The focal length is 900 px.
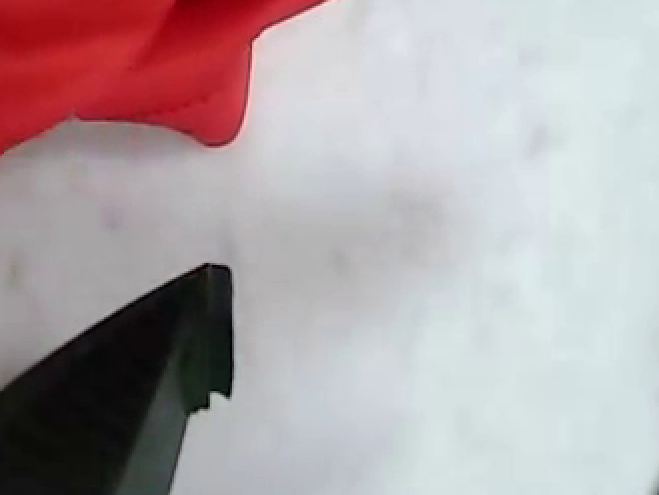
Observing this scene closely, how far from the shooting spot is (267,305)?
15.7 cm

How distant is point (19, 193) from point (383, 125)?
2.61 inches

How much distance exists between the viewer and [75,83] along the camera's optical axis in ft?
0.383

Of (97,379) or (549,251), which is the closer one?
(97,379)

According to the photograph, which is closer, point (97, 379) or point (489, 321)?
point (97, 379)

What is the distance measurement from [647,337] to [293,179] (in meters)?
0.071

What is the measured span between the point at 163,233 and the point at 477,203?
0.190 feet

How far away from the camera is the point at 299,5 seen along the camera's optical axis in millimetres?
148

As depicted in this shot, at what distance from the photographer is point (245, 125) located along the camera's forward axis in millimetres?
162

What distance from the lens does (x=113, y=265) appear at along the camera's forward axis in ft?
0.501

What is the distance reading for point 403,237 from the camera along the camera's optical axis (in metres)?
0.164

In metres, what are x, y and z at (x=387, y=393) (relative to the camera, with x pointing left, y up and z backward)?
(-0.010, -0.025, -0.159)

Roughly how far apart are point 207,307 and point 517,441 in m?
0.067

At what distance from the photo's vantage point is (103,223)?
15.4 cm

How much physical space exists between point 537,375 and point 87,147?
0.292 feet

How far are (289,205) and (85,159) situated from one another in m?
0.037

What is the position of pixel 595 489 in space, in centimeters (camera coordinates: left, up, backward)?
(-4.6, -4.1, -16.3)

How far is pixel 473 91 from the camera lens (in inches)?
6.78

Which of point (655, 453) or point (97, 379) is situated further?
point (655, 453)

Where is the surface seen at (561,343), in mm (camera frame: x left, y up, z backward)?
(-41, -17, -166)

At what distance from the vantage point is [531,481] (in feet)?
0.527
